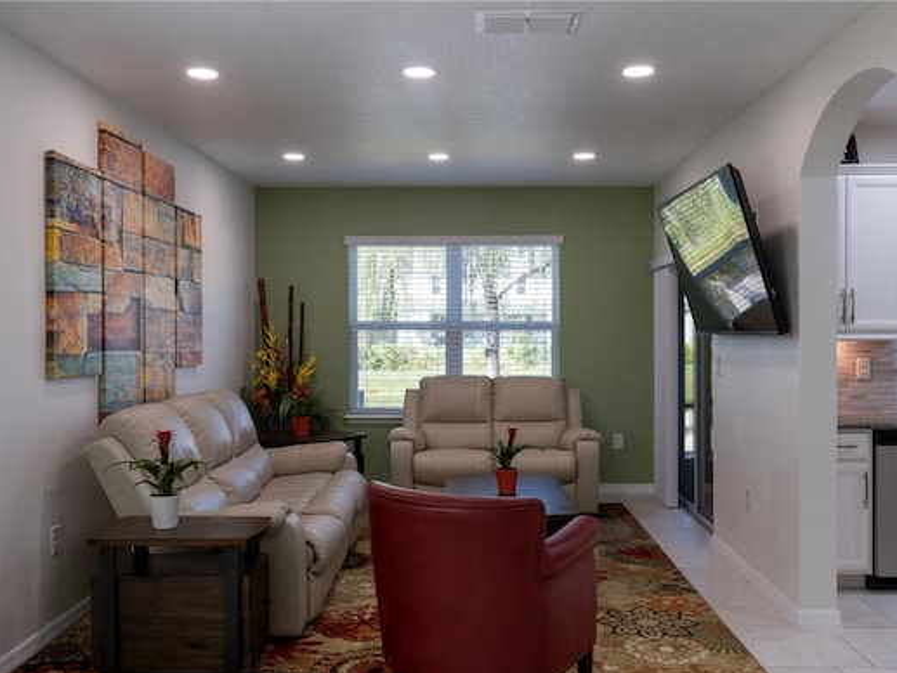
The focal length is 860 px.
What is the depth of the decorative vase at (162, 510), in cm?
312.5
